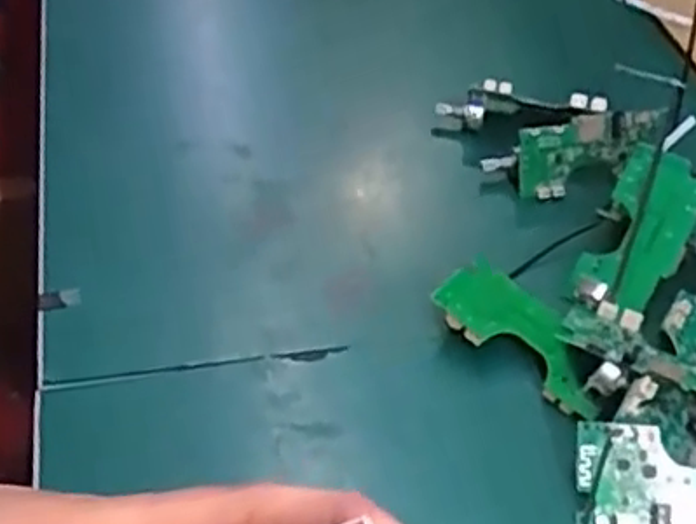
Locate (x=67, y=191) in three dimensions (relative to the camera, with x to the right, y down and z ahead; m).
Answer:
(-0.276, -0.070, 0.957)

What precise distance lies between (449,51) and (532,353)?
1.390 feet

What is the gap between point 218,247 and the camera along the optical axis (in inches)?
38.70

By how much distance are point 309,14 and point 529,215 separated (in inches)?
12.61

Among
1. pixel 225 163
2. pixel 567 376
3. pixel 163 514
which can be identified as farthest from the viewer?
pixel 225 163

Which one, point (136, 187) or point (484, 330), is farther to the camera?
point (136, 187)

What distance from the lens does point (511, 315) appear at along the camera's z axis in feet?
1.430

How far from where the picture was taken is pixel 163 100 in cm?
85.1

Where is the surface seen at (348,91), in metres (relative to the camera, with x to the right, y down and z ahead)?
(0.000, -0.148, 0.844)

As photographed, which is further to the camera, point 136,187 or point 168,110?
point 136,187

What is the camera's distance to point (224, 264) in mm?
995

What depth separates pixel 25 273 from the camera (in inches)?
42.00

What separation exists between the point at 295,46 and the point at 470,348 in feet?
1.419

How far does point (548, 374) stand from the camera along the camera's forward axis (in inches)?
16.72

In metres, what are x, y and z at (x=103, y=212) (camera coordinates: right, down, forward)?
(-0.242, -0.050, 0.968)

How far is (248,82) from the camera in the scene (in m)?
0.829

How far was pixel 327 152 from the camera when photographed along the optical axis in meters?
0.907

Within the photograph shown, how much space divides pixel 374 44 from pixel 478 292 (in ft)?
1.324

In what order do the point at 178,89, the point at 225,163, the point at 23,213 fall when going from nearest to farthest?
1. the point at 178,89
2. the point at 225,163
3. the point at 23,213

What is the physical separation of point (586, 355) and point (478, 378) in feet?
0.154

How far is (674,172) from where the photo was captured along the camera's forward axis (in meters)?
0.453

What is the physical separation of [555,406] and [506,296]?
0.053 metres

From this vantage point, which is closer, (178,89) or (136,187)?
(178,89)
